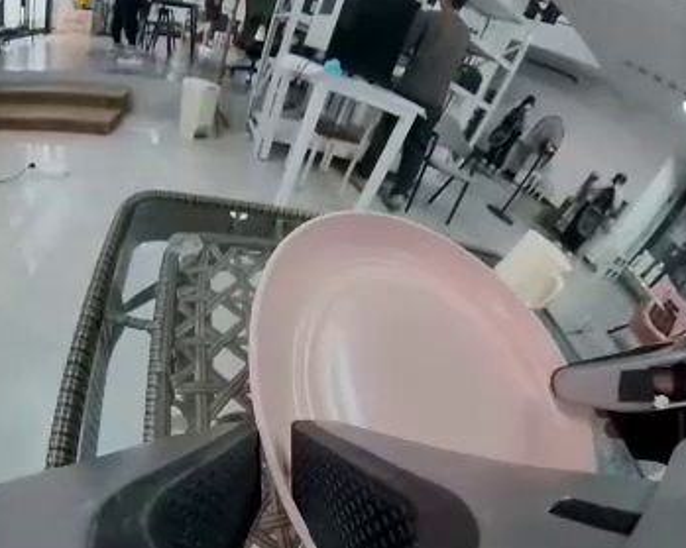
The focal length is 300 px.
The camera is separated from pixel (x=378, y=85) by 4.6 feet.
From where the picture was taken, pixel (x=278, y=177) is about 6.2 feet away.
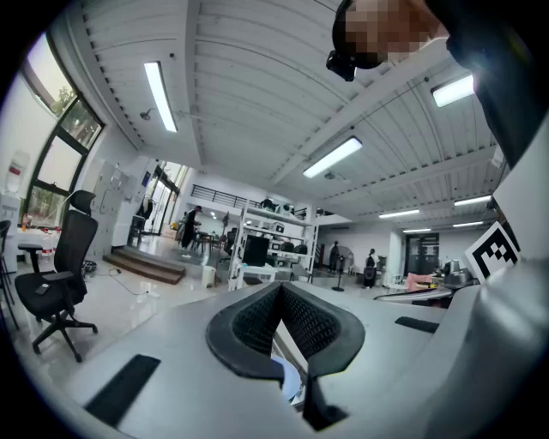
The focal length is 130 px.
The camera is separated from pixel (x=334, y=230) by 18.7 feet.
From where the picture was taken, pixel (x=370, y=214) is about 14.2 feet away.
